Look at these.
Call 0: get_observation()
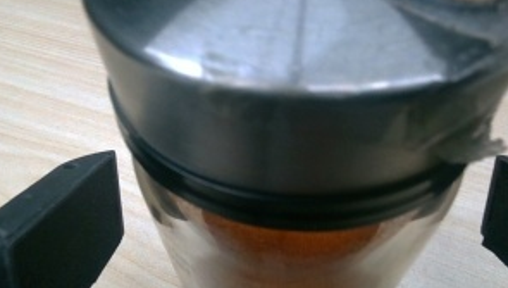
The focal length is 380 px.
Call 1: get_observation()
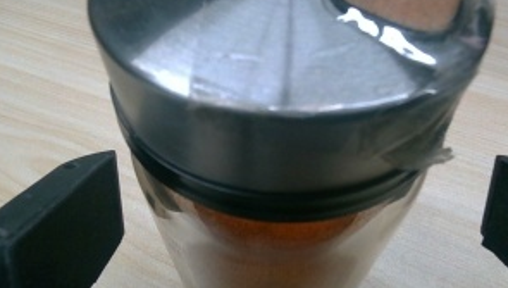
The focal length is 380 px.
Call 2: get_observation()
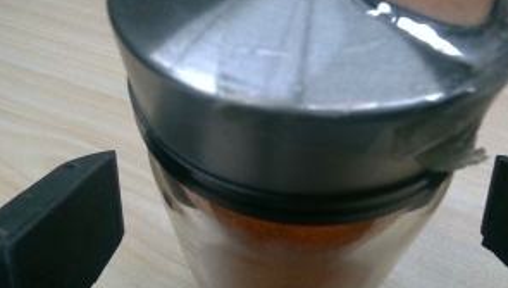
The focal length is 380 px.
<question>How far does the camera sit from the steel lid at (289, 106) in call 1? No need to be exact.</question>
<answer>2 inches</answer>
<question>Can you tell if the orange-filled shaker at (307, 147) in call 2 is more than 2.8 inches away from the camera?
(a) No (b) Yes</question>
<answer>a</answer>
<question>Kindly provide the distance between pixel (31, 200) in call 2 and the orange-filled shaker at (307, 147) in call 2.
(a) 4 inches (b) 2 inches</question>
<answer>b</answer>
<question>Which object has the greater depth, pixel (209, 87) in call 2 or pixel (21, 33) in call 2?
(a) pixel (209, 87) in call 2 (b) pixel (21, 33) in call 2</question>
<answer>b</answer>
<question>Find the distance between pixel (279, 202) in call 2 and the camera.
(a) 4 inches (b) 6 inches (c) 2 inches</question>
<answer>c</answer>
